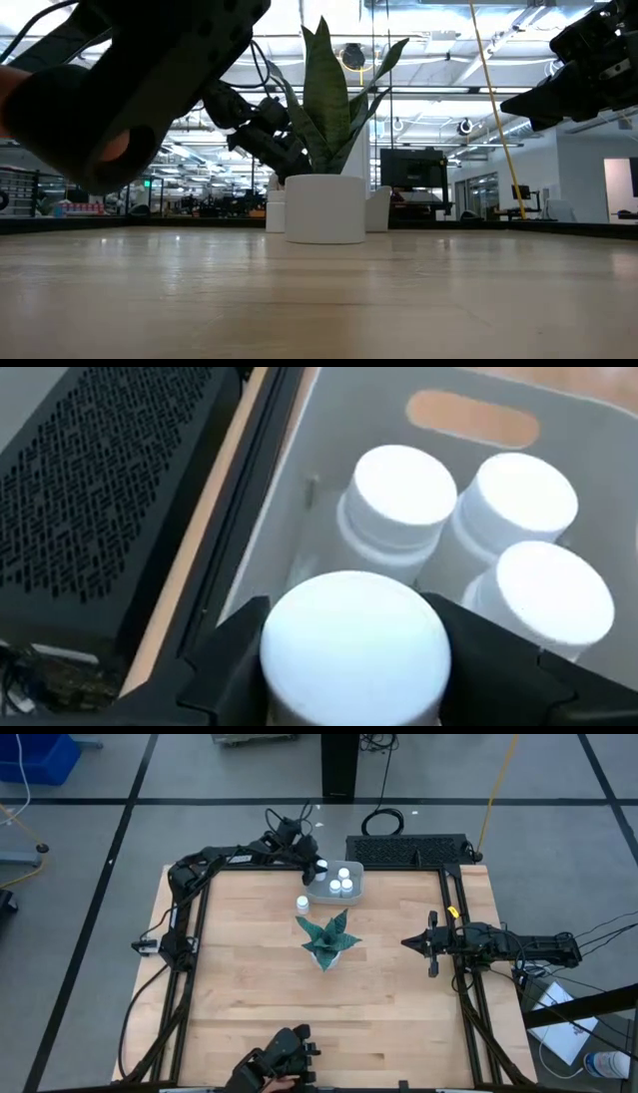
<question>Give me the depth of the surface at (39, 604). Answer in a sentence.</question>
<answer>The camera is separated from the surface at (39, 604) by 466 millimeters.</answer>
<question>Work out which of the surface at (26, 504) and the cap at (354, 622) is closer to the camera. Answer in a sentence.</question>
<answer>Measured from the camera, the closer of the surface at (26, 504) and the cap at (354, 622) is the cap at (354, 622).</answer>
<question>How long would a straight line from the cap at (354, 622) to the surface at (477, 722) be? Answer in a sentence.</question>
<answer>Going straight from the cap at (354, 622) to the surface at (477, 722) covers 27 millimeters.</answer>
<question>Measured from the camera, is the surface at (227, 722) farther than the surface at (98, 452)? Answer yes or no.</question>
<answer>No</answer>
